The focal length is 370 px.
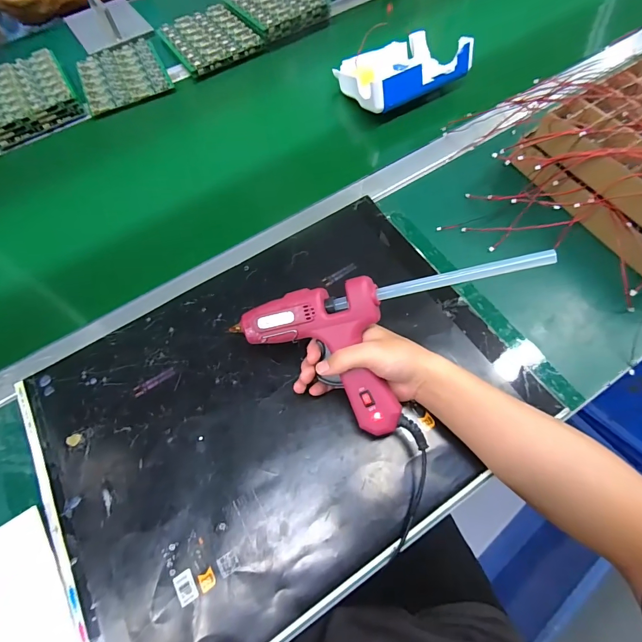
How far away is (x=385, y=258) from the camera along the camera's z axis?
476 mm

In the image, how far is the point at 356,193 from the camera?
0.518 metres

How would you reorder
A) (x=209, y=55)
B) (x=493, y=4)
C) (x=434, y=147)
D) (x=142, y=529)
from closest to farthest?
(x=142, y=529) → (x=434, y=147) → (x=209, y=55) → (x=493, y=4)

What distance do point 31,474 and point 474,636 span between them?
0.490 m

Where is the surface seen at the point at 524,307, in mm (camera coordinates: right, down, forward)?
(243, -17, 440)

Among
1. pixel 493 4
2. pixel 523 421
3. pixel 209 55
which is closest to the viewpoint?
pixel 523 421

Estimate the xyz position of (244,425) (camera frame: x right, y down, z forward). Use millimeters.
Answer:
(-82, 110, 396)

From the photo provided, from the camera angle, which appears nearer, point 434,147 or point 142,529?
point 142,529

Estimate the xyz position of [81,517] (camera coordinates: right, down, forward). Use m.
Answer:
(-0.236, 0.192, 0.371)

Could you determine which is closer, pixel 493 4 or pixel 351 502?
pixel 351 502

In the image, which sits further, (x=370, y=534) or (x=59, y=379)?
(x=59, y=379)

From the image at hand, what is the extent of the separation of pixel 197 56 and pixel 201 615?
0.808 metres

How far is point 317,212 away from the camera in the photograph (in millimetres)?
501

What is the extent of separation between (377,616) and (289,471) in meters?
0.194

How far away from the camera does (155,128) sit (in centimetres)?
87.0

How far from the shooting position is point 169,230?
976mm

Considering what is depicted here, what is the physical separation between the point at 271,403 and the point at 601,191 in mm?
461

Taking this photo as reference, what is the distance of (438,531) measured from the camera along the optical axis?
0.513m

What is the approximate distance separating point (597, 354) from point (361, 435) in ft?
0.930

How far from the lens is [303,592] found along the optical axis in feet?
1.106

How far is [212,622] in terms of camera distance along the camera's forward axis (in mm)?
336

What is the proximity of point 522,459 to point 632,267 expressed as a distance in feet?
0.924

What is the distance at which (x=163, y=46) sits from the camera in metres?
0.687
